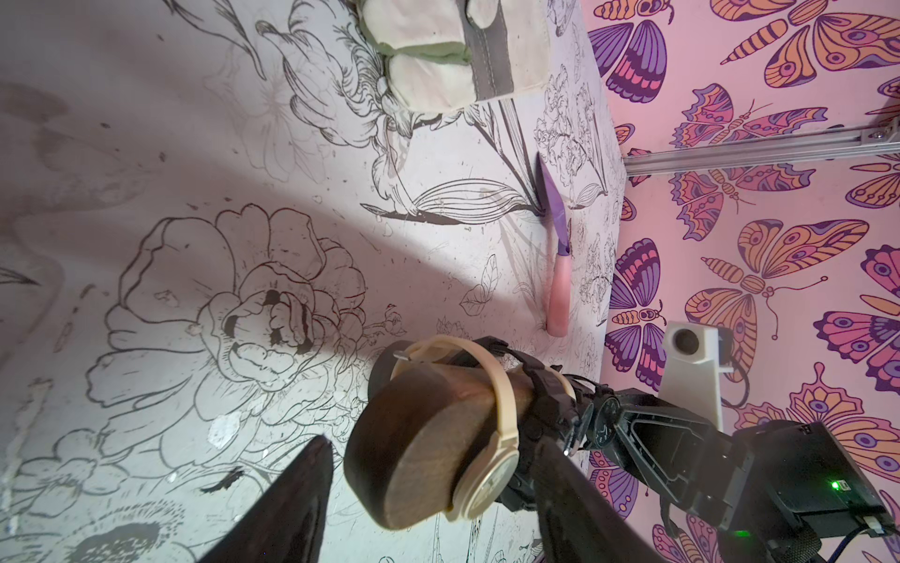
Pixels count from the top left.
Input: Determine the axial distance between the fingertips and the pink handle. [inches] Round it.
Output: 11 inches
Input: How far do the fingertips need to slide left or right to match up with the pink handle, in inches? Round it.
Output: 6 inches to the right
